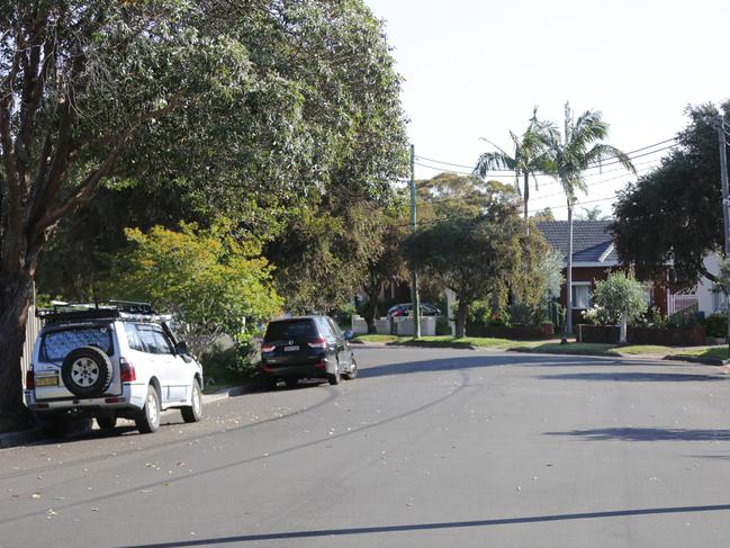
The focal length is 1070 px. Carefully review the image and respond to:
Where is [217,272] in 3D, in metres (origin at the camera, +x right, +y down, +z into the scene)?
(-3.42, -0.03, 24.83)

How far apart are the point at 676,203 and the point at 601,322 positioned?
22.5 ft

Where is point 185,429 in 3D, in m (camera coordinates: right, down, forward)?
(-2.98, 2.57, 17.70)

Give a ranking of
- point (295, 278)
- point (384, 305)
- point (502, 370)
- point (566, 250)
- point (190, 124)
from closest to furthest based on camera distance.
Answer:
1. point (190, 124)
2. point (502, 370)
3. point (295, 278)
4. point (566, 250)
5. point (384, 305)

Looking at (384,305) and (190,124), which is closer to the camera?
(190,124)

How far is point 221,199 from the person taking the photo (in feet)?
69.2

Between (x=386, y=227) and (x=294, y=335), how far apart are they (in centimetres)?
3369

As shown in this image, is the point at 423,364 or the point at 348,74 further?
the point at 423,364

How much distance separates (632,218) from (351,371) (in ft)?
67.8

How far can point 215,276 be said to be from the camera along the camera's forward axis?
24.7 m

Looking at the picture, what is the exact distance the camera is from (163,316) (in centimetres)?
1889

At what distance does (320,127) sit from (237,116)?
85.0 inches

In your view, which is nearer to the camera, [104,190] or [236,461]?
[236,461]

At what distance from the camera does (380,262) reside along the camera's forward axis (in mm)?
61438

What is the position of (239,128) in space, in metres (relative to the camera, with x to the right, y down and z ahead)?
(-1.93, -2.22, 16.38)

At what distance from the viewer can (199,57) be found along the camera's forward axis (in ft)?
51.1

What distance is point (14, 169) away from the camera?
17562mm

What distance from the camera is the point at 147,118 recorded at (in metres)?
16.8

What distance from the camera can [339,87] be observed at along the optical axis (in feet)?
59.7

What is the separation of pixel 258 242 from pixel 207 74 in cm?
1330

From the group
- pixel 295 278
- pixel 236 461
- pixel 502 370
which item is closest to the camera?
pixel 236 461

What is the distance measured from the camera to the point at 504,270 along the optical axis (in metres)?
48.9

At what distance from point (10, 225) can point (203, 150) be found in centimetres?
348
